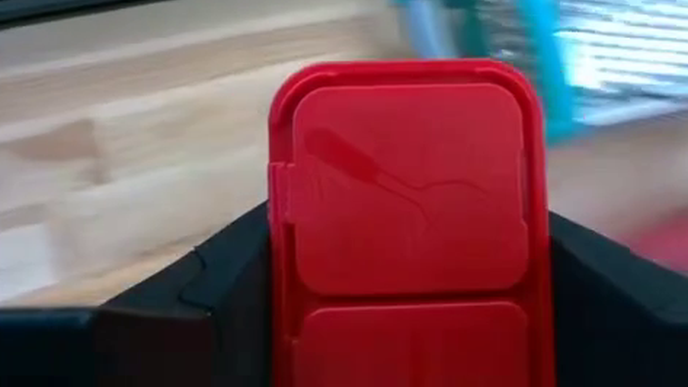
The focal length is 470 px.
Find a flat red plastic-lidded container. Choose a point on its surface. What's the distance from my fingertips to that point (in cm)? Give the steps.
Where the fingertips would meet: pixel (398, 212), depth ≈ 11.0 cm
Flat red plastic-lidded container: pixel (406, 213), depth ≈ 7.4 cm
Ahead = object depth − fingertip depth = 7.4 − 11.0 = -3.6 cm
Right of the fingertips ≈ -0.2 cm
Down from the fingertips ≈ -0.6 cm
Straight-line distance = √(ahead² + right² + down²) = √((-3.6)² + (-0.2)² + (-0.6)²) = 3.7 cm
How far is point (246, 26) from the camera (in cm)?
28.9
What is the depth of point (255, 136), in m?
0.28
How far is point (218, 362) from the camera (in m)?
0.06
